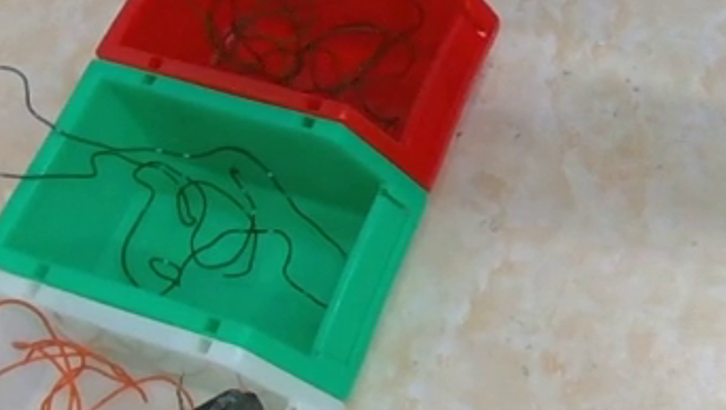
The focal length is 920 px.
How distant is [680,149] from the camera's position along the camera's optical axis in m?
0.513

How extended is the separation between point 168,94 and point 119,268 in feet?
0.353

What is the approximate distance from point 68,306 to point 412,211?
17.1 cm

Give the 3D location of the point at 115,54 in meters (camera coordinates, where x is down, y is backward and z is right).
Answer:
(-0.076, -0.509, -0.123)

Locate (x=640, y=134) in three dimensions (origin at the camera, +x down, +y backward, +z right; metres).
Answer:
(-0.041, -0.522, 0.162)

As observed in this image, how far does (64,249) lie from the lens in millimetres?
510

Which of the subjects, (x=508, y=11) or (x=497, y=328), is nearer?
(x=497, y=328)

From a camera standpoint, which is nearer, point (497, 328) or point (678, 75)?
point (497, 328)

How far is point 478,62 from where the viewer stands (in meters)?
0.531

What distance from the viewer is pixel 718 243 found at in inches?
18.99

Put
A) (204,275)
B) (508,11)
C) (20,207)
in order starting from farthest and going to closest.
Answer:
1. (508,11)
2. (204,275)
3. (20,207)

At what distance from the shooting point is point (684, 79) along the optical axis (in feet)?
1.750

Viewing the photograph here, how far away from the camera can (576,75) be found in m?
0.549

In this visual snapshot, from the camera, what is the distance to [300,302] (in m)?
0.507

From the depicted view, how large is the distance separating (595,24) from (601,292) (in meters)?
0.178

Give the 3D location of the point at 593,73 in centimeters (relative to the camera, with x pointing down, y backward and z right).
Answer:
(-7.9, -54.7, 13.9)

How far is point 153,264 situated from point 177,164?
2.24 inches

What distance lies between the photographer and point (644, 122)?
0.525 meters

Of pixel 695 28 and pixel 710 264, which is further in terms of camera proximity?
pixel 695 28

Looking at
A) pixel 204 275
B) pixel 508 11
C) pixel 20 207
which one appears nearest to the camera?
pixel 20 207

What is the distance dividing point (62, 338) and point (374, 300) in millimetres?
154

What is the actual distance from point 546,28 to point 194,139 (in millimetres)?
221

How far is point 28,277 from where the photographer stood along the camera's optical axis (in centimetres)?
45.7
